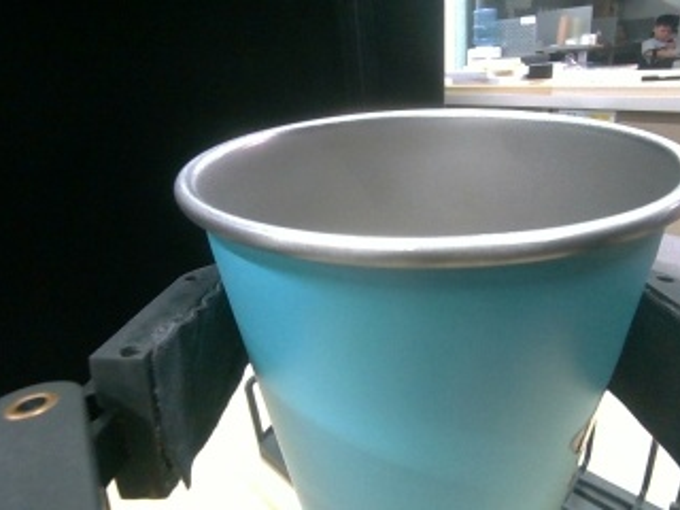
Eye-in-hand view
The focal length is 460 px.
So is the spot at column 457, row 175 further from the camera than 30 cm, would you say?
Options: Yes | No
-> No
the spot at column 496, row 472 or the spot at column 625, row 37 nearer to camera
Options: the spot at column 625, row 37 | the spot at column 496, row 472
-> the spot at column 496, row 472
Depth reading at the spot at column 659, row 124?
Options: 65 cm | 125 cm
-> 125 cm
